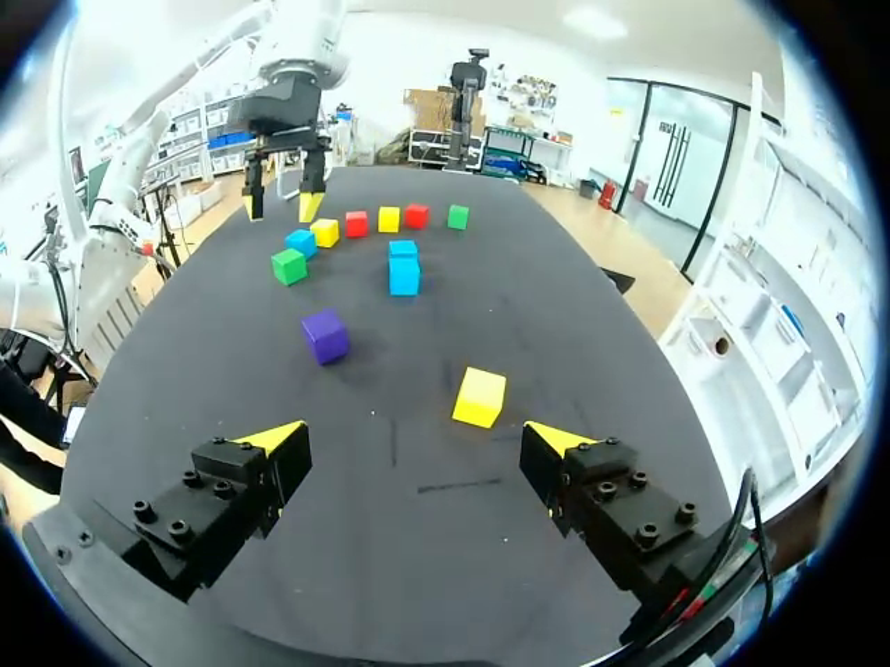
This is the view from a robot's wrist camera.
the yellow cube @ <480, 396> grasp width ... 3.1 cm
the green cube @ <288, 264>–the purple cube @ <323, 327> distance ... 12.0 cm
the blue cube @ <301, 239> distance to camera ... 33.7 cm
farthest of the yellow cube @ <480, 396> and the green cube @ <288, 264> ... the green cube
the blue cube @ <301, 239> to the yellow cube @ <480, 396> dist ... 28.8 cm
